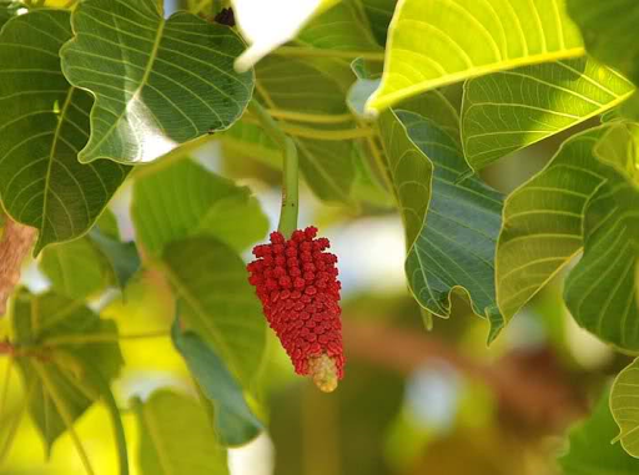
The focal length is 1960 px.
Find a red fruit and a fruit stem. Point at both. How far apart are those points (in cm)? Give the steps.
Red fruit: at (302, 302), depth ≈ 63.1 cm
Fruit stem: at (286, 168), depth ≈ 66.1 cm
Difference in the image plane ≈ 4.4 cm
Depth difference = 66.1 − 63.1 = 3.0 cm
Total distance = √(difference in the image plane² + depth difference²) = √(4.4² + 3.0²) = 5.3 cm
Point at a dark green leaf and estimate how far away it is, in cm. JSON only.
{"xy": [453, 228], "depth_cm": 68.6}
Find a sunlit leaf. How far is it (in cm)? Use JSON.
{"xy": [544, 223], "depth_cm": 64.3}
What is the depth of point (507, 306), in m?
0.64
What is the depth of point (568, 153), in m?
0.64
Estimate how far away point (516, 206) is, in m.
0.64
